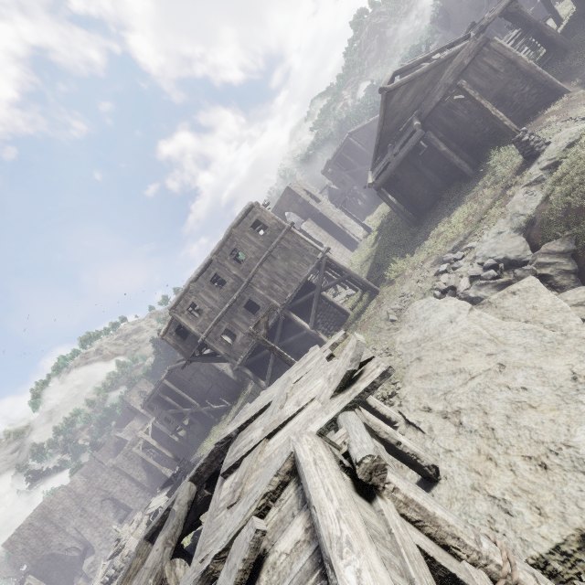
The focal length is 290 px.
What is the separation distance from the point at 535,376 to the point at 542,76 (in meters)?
19.1

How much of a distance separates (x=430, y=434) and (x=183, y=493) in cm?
628

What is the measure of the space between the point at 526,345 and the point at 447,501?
12.9 feet

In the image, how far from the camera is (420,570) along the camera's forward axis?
229cm

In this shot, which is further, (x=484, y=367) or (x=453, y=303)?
(x=453, y=303)

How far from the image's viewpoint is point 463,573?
2838 millimetres

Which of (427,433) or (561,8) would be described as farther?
(561,8)

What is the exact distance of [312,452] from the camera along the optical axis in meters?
3.03

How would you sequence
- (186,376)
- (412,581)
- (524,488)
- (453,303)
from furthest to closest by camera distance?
(186,376), (453,303), (524,488), (412,581)

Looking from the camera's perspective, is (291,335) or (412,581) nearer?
(412,581)

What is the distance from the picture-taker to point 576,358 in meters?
5.40

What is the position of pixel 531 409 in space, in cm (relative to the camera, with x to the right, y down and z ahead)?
(432, 211, 529)

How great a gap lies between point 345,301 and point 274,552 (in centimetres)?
2215

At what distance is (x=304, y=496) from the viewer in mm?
2926

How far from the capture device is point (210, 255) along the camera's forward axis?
1895 centimetres

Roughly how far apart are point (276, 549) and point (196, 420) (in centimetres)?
4088

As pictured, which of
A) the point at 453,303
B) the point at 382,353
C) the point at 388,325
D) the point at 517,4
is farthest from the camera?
the point at 517,4

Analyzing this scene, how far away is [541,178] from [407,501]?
47.4ft

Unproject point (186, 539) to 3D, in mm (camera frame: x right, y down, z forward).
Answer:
(-6006, 14067, 16641)

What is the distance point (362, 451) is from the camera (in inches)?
118

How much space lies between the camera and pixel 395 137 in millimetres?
20688

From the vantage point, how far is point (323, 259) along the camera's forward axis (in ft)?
63.4

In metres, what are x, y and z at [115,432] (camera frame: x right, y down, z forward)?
(-38.85, 30.82, 64.25)
